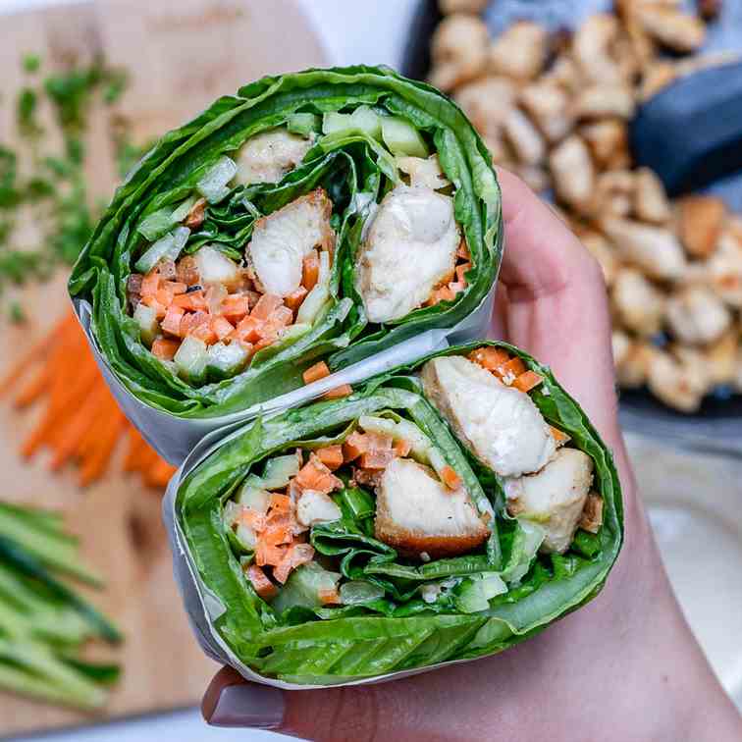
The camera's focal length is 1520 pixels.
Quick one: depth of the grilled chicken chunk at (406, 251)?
29.2 centimeters.

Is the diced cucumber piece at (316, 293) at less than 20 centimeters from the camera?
No.

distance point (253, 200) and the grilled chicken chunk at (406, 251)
3.2 centimeters.

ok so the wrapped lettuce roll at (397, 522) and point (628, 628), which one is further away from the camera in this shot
Point (628, 628).

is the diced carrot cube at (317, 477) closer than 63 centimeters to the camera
Yes.

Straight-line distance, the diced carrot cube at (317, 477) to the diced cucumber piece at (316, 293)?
3.5 centimeters.

